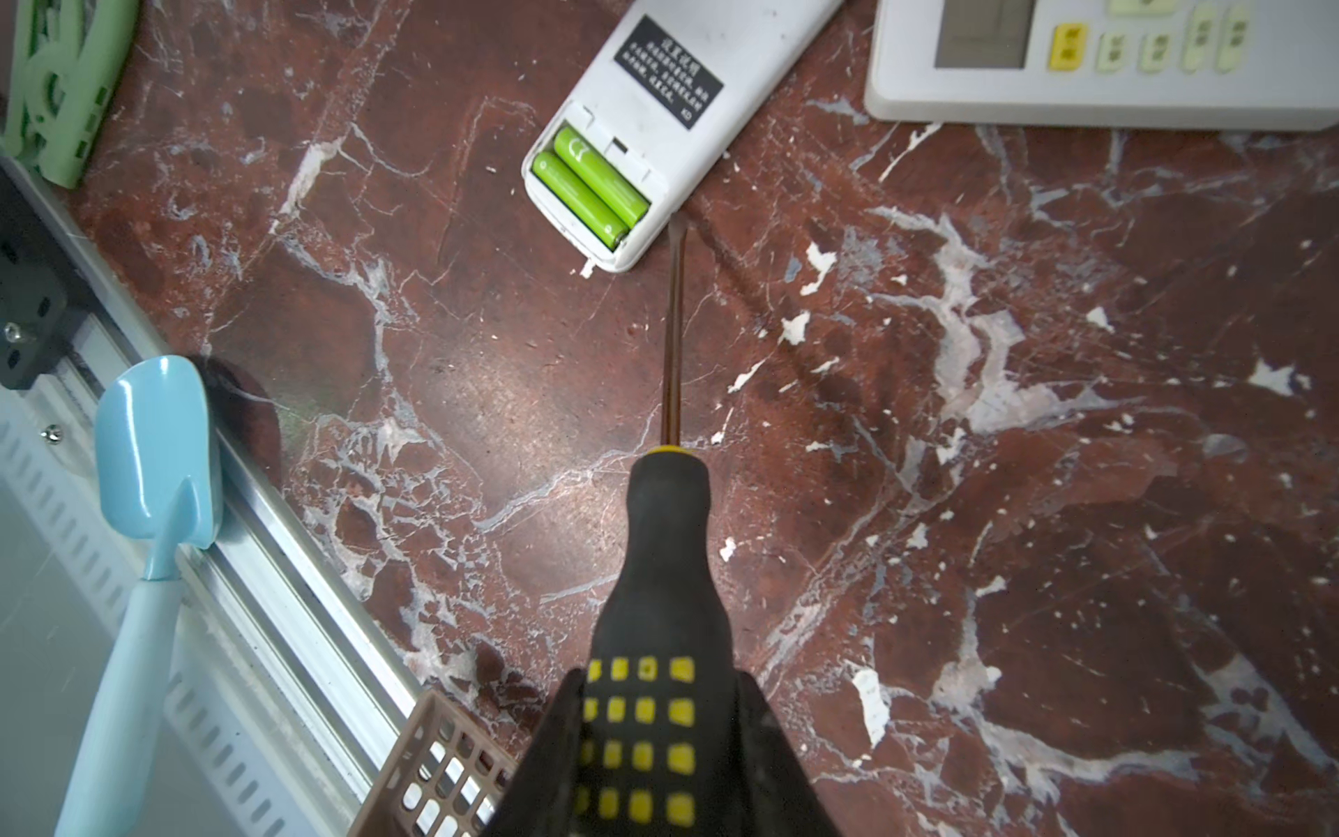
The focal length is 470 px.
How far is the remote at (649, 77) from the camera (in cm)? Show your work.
Actual size ≈ 5.5 cm
Edge pixels: (605, 42), (731, 142)
Size in the image = √((731 - 605)² + (142 - 42)²) = 161 px
Distance = focal length · actual size / size in the image = 470 · 5.5 / 161 = 16.1 cm
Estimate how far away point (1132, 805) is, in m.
0.159
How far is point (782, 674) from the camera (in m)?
0.181
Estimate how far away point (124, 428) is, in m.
0.227
